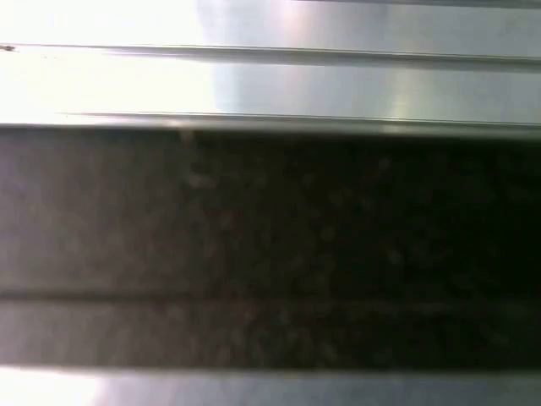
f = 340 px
The spot at pixel (153,85) is at a depth of nineteen centimetres.
The spot at pixel (468,44) is at a depth of nineteen centimetres.
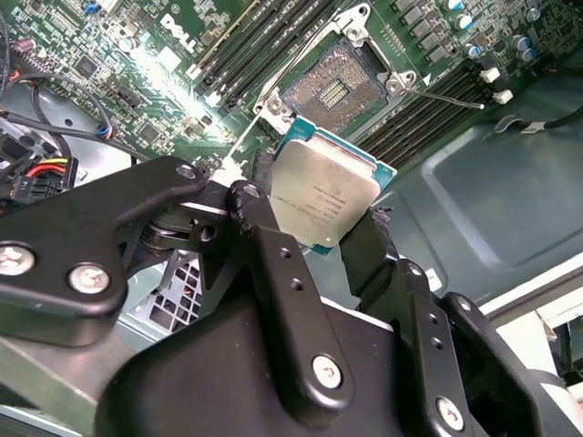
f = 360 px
The spot at pixel (277,250) is at a depth of nine centimetres.
The spot at pixel (260,260) is at a depth of eight centimetres.
